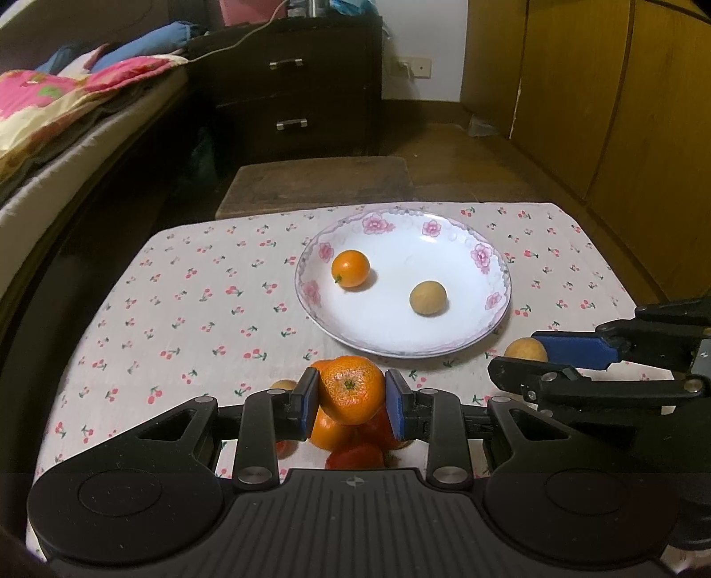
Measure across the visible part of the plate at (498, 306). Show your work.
Actual span ≈ 18.3 cm
Opposite edges: (295, 265), (509, 300)
Span in pixels = sqrt((509 - 295)^2 + (300 - 265)^2) = 217 px
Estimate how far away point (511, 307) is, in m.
0.288
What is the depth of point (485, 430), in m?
0.089
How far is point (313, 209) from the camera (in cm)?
41.0
